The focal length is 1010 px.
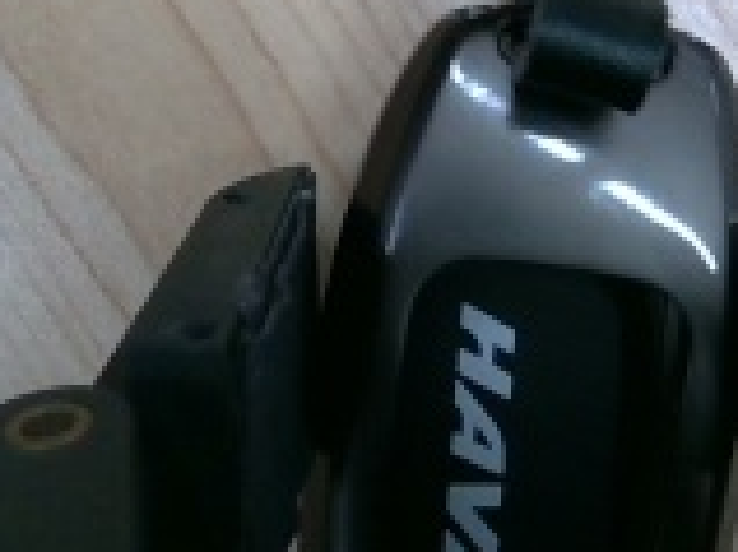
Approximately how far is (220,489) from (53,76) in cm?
5.9

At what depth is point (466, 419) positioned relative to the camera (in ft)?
0.26

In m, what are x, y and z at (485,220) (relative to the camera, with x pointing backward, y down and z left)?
(-0.079, -0.004, -0.009)

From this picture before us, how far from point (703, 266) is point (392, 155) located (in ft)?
0.09

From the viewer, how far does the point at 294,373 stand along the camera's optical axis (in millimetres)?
82

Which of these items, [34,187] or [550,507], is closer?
[550,507]

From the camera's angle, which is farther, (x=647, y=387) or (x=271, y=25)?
(x=271, y=25)

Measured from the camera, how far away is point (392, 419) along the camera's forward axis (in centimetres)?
8.1

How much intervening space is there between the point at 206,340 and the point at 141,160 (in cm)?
4.6

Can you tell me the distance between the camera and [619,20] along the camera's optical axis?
0.07m

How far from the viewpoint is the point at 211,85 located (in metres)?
0.11

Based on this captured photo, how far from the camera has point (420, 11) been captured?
10.7 cm

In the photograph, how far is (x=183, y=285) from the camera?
0.251 feet

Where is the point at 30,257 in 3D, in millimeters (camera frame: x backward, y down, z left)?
(-113, -2, 37)

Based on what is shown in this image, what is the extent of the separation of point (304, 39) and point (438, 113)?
1.35 inches

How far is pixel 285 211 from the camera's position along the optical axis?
0.282 feet

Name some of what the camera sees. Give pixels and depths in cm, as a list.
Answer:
- dark glossy car key fob (540, 331): 7.9 cm
